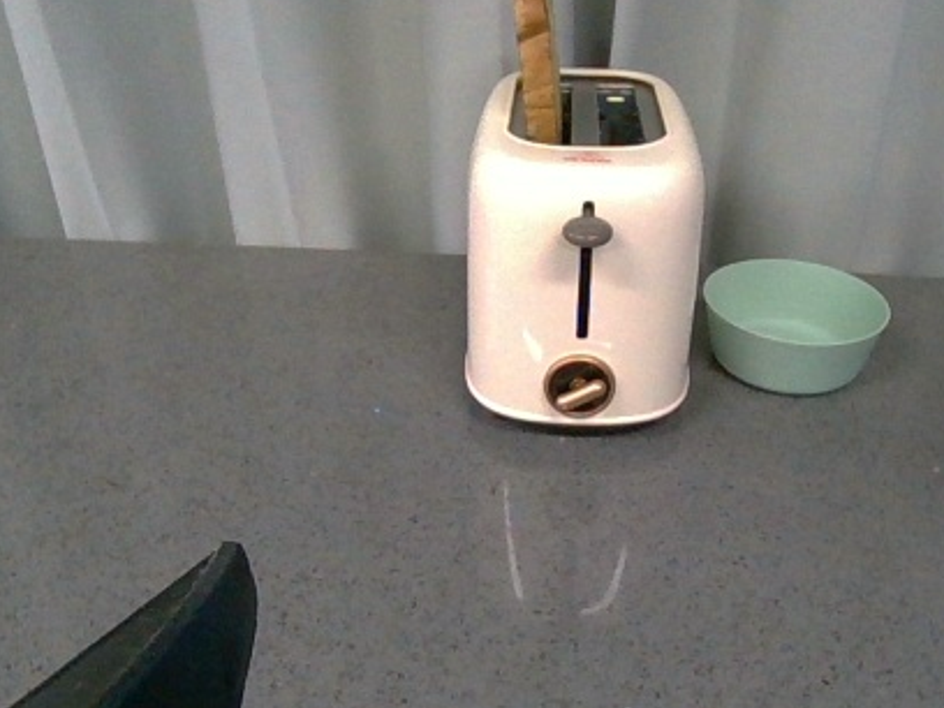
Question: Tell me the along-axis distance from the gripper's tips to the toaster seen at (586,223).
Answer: Approx. 35.3 centimeters.

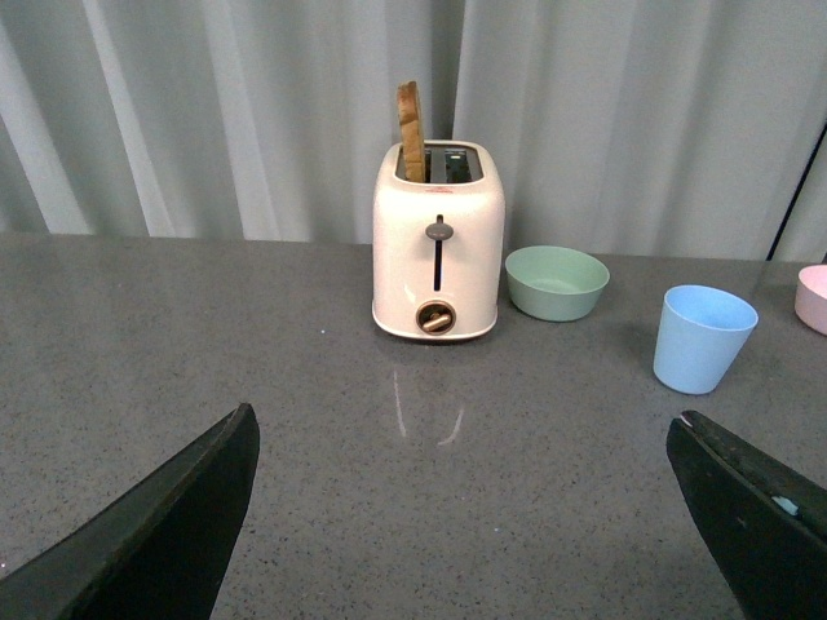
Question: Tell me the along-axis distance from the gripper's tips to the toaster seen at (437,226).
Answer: Approx. 35.4 centimeters.

